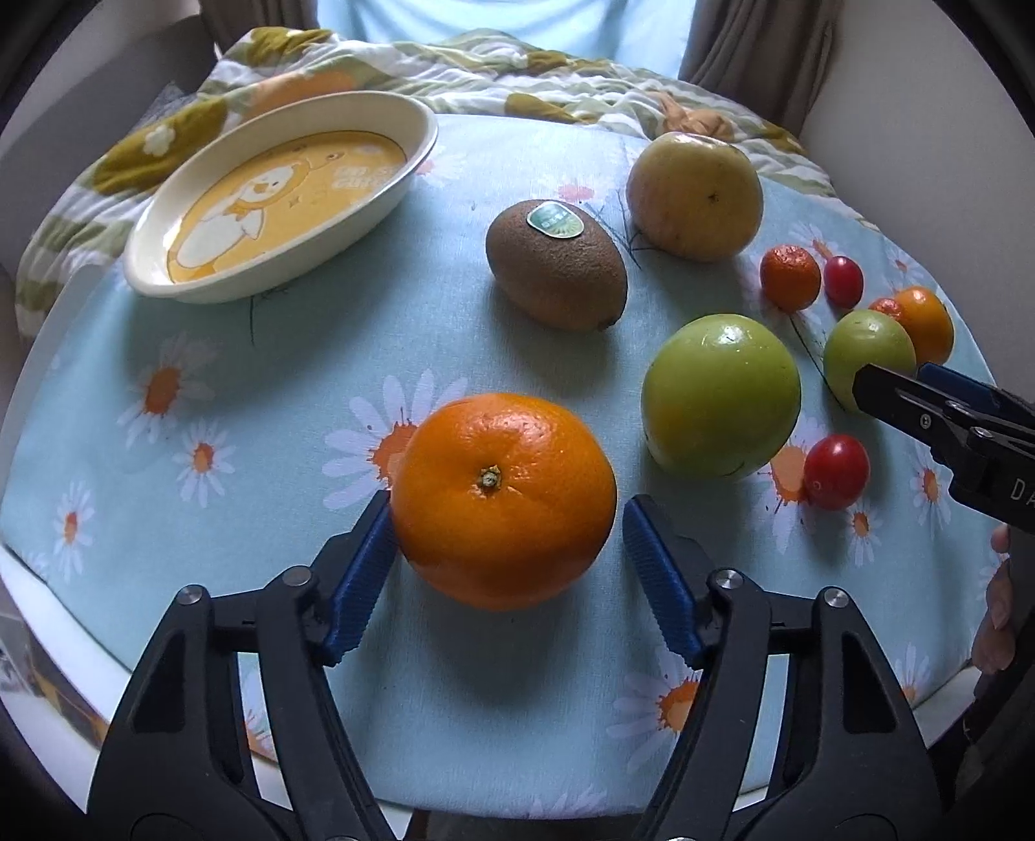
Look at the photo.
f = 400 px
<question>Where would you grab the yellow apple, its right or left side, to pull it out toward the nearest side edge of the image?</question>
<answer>right</answer>
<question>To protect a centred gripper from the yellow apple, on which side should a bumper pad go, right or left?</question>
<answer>right</answer>
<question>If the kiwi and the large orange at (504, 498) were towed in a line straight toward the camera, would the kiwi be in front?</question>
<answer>no</answer>
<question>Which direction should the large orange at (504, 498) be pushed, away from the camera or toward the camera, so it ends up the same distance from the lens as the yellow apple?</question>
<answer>away from the camera</answer>
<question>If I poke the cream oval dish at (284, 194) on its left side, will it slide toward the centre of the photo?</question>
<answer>yes</answer>
